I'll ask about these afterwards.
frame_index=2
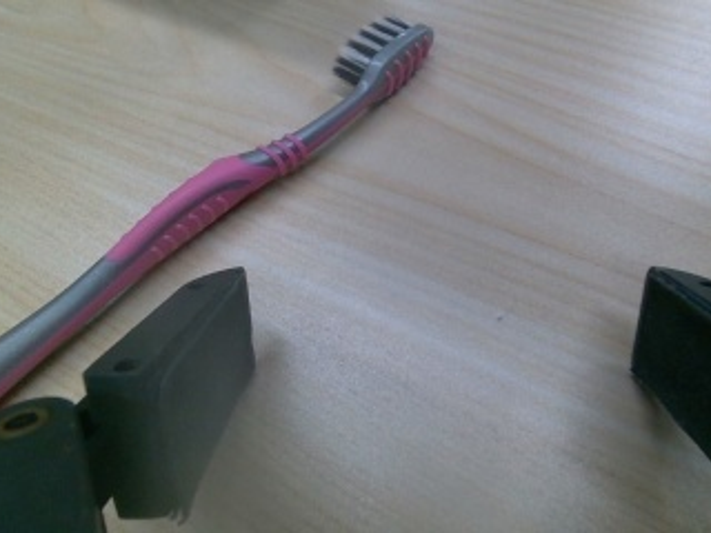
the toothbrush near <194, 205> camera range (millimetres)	117
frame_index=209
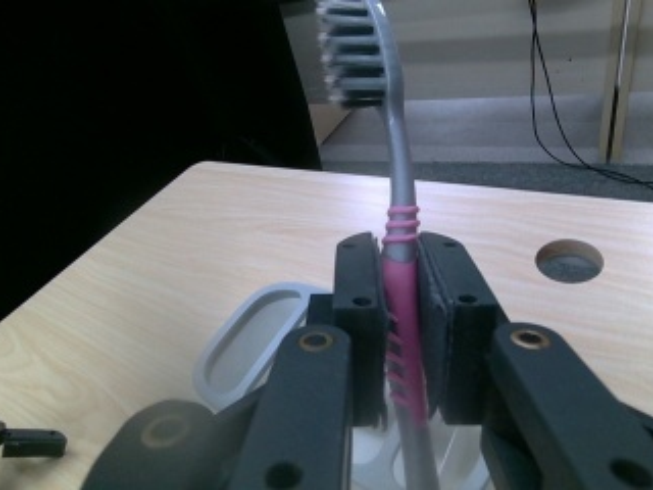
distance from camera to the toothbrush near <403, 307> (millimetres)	95
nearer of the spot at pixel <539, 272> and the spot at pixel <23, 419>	spot at pixel <539, 272>
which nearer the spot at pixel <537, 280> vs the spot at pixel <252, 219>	spot at pixel <537, 280>
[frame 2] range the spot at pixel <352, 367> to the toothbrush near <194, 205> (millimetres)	53
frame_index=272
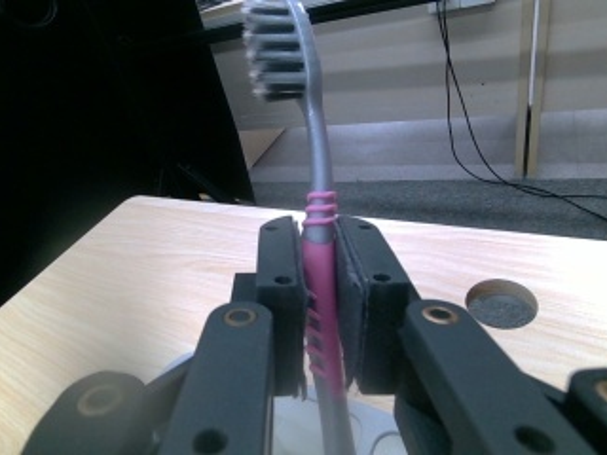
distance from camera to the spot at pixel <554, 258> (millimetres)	351
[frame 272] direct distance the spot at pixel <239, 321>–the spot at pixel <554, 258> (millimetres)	355
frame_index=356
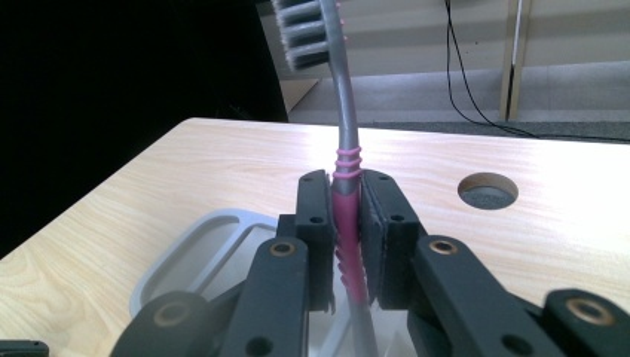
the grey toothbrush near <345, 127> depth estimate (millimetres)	95
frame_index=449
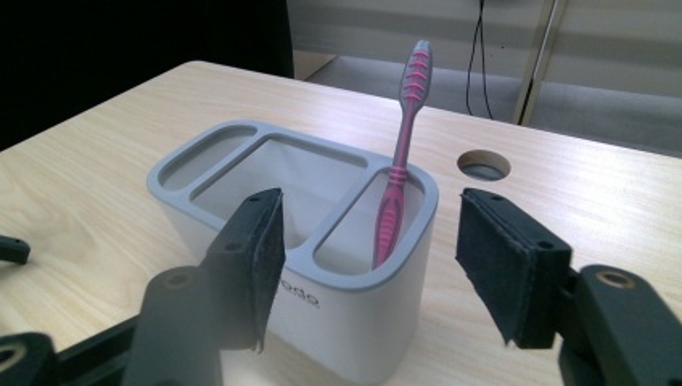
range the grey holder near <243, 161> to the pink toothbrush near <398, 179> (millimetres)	93
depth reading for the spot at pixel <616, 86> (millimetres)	1222
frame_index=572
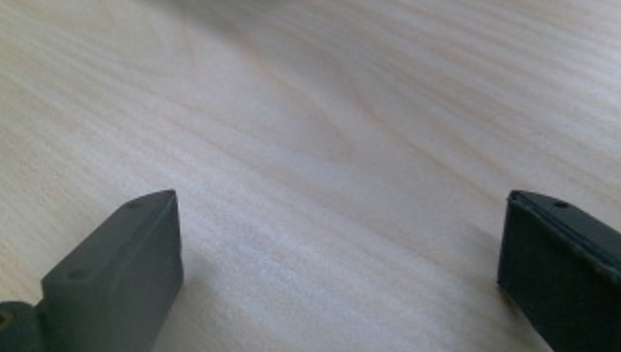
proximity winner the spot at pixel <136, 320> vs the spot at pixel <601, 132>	spot at pixel <136, 320>
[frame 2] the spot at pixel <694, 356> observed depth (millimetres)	70
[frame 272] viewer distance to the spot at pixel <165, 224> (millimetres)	556
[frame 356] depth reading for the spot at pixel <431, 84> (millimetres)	1733
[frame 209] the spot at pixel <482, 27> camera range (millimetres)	1320
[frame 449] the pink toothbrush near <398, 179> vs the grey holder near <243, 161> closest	pink toothbrush
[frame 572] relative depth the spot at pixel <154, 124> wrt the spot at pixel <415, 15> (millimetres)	-22
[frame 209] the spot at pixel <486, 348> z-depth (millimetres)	76
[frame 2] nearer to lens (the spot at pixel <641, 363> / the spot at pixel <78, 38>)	spot at pixel <641, 363>
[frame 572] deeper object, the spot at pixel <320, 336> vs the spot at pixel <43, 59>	spot at pixel <43, 59>
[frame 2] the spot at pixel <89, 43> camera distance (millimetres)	164
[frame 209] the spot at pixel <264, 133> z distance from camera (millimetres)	1527
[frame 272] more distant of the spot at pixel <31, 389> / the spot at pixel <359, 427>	spot at pixel <31, 389>
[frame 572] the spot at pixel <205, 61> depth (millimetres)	143
